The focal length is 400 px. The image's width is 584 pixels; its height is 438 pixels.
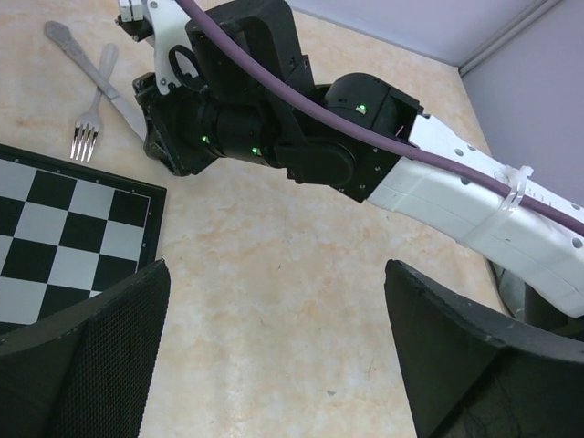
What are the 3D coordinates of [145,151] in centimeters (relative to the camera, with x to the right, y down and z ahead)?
(-16.7, -7.7, 44.1)

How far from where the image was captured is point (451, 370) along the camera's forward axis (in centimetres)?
9.3

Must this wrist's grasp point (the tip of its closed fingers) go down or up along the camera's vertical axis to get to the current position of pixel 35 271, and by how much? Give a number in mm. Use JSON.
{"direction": "down", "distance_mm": 26}

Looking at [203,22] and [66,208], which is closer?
[203,22]

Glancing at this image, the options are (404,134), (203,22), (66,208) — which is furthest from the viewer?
(66,208)

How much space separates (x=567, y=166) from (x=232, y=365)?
0.77m

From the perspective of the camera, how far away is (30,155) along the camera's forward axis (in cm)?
36.3

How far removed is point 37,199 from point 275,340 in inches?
11.05

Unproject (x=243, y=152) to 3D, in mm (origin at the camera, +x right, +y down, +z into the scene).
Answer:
(-39, -53, 315)

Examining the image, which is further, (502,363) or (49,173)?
(49,173)

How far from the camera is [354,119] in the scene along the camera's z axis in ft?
0.86

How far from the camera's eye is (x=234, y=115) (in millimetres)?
307

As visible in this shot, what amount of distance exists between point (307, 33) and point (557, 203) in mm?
550

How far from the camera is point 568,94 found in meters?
0.80

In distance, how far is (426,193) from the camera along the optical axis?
27.6cm

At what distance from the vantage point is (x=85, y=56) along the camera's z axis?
1.482ft

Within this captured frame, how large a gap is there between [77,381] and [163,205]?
350mm

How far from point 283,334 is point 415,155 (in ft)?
0.92

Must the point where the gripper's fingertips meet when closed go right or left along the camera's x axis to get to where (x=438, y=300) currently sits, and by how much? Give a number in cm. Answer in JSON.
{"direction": "right", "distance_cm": 4.4}

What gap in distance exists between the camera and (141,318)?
0.12m

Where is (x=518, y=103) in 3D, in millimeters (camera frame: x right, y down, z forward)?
(502, -256, 885)

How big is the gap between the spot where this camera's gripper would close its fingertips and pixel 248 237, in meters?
0.33

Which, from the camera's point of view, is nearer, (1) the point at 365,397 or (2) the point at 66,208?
(2) the point at 66,208

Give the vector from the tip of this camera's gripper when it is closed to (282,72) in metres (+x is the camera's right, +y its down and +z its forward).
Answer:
(-0.001, -0.118, 0.115)

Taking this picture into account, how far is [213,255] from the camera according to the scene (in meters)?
0.44

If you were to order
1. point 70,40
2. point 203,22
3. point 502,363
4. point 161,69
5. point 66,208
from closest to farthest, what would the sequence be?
1. point 502,363
2. point 203,22
3. point 161,69
4. point 66,208
5. point 70,40
